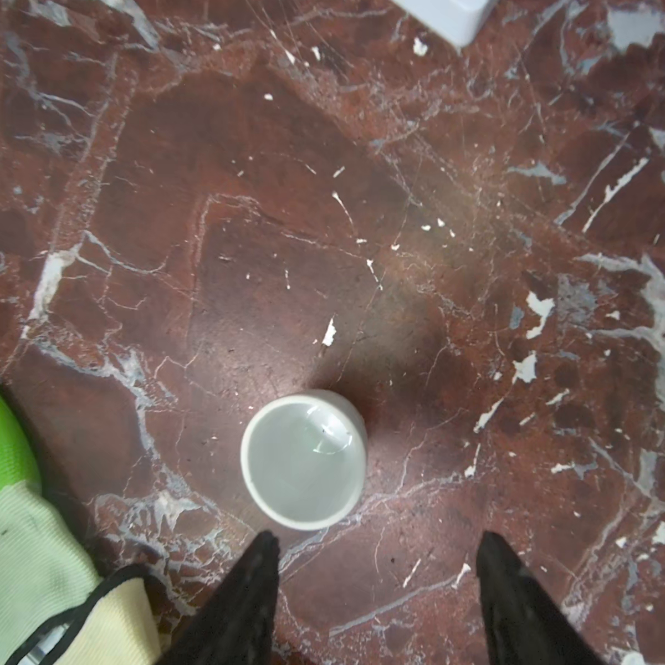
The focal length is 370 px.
To grab the smaller white dish seen at [315, 481], do I steer left or right?
1) right
2) left
2
depth of the smaller white dish seen at [315, 481]
1) 27.1 cm
2) 14.5 cm
3) 50.8 cm
2
